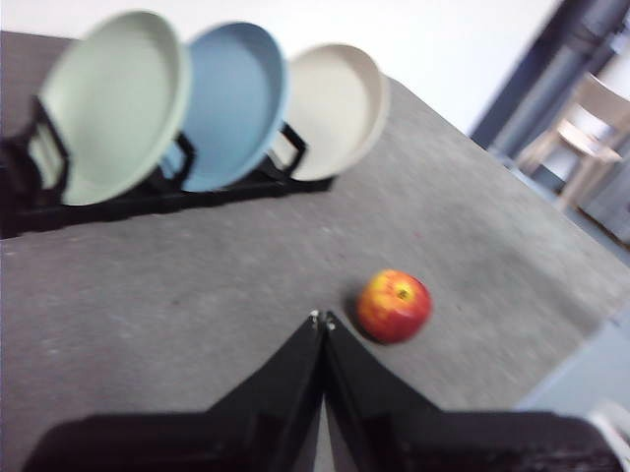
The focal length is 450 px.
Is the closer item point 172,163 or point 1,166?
point 1,166

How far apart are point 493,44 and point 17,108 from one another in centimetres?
126.7

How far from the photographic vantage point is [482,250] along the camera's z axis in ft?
2.35

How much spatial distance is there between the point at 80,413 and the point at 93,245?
0.17 m

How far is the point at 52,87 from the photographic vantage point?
48.0 centimetres

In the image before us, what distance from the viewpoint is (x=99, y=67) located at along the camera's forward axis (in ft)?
1.57

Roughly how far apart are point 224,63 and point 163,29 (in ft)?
0.35

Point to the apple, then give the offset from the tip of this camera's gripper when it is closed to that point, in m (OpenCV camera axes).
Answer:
[394, 306], offset (0.072, 0.043, 0.312)

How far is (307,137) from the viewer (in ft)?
2.06

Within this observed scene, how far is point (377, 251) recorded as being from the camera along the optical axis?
23.80 inches

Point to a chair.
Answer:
(581, 133)

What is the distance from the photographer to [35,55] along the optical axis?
0.64 meters

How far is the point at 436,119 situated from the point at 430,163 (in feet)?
0.84

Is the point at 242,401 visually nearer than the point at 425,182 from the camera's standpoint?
Yes

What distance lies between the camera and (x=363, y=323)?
1.544 ft

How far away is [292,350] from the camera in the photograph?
0.343 feet

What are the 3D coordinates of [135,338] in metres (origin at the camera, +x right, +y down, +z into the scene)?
(-0.159, 0.087, 0.382)

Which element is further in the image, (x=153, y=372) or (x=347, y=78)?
(x=347, y=78)

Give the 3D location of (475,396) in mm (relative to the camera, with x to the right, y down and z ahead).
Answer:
(164, 172, 481)
